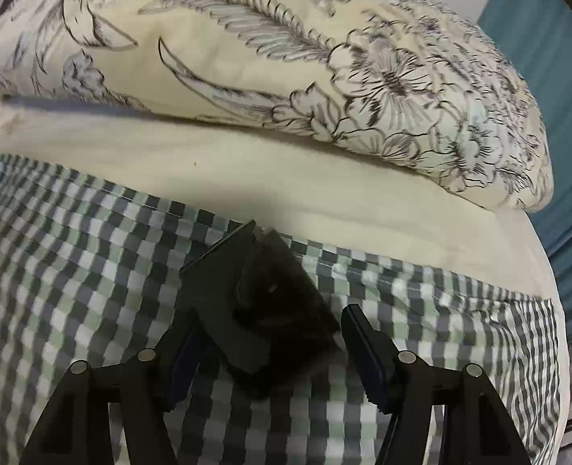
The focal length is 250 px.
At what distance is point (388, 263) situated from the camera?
14.4 centimetres

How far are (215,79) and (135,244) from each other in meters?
0.11

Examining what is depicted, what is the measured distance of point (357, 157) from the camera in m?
0.22

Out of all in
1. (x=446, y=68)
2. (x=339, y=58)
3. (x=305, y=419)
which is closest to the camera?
(x=305, y=419)

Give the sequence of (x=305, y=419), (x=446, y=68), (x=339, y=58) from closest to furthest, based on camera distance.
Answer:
(x=305, y=419)
(x=339, y=58)
(x=446, y=68)

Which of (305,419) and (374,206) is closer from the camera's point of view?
(305,419)

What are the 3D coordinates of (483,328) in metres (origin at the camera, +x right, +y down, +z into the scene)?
(0.121, 0.057, 0.109)

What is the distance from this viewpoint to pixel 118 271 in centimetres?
10.9

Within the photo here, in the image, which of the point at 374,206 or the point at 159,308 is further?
the point at 374,206

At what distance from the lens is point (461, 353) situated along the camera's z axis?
110 mm

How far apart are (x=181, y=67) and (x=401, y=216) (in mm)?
199

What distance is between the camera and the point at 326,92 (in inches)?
5.67

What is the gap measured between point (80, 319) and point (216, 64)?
16.6 cm

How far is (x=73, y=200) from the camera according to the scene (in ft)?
0.39

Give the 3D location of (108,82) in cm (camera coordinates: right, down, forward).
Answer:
(-12.8, -11.3, 12.4)

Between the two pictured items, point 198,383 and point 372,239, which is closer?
point 198,383

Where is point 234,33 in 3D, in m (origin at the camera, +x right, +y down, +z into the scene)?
(-0.031, -0.126, 0.117)

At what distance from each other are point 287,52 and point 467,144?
0.18m

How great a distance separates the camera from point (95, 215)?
11.9 centimetres

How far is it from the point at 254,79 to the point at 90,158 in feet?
0.44

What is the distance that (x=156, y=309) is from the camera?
107 mm

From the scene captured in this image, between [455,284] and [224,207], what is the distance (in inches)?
6.57

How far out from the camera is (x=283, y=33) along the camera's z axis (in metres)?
0.12
